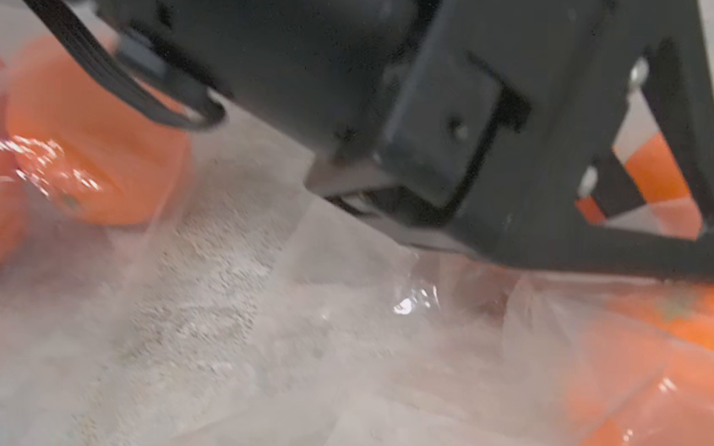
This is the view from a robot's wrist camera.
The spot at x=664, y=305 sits 13 centimetres from the camera.
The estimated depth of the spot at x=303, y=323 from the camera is 26 centimetres.
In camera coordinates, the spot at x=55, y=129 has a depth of 27 centimetres.
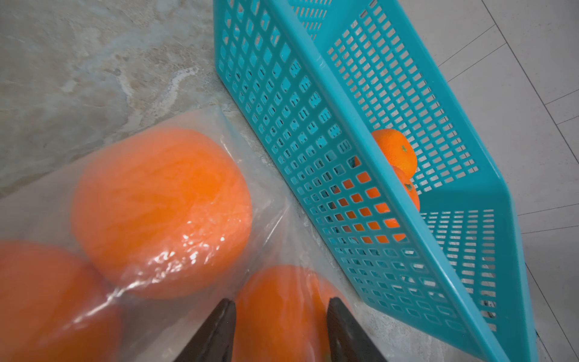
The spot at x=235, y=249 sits 11 centimetres from the camera.
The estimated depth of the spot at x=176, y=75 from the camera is 18 centimetres.
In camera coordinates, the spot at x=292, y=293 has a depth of 10 centimetres.
